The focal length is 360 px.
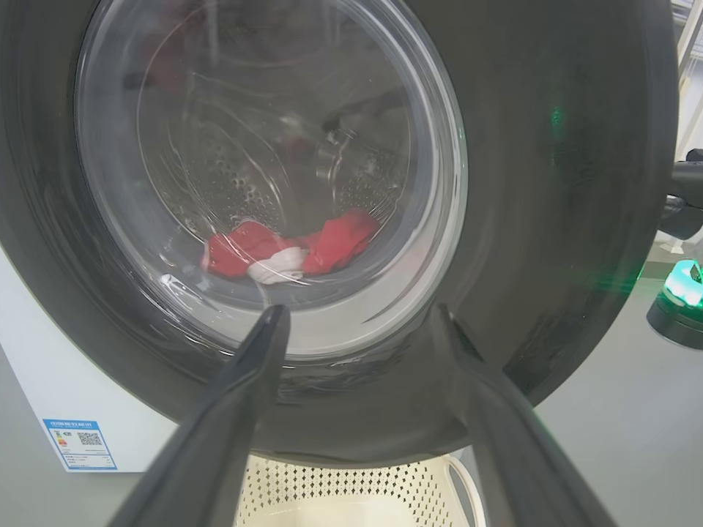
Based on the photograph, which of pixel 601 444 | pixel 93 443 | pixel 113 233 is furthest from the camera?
pixel 601 444

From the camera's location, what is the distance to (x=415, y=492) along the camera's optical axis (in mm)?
500

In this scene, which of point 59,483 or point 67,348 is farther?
point 59,483

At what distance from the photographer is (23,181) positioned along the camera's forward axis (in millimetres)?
284

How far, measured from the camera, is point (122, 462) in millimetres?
512

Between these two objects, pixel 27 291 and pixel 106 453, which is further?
pixel 106 453

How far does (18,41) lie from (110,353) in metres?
0.273

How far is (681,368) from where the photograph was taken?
2.753 ft

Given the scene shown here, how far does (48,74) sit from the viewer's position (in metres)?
0.261

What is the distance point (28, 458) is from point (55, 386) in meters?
0.240

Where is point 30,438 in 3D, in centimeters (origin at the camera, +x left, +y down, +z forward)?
(52.6, 28.7, 57.5)

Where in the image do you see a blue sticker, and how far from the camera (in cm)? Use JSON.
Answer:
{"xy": [80, 442], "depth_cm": 48.5}

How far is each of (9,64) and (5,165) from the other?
0.078 metres

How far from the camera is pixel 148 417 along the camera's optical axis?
47.0 cm

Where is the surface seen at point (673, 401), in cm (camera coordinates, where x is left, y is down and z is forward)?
(-70.4, 30.4, 74.8)

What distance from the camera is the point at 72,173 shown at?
0.996 feet

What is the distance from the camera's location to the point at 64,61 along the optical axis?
0.862ft

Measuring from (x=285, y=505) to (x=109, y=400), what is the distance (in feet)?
0.914
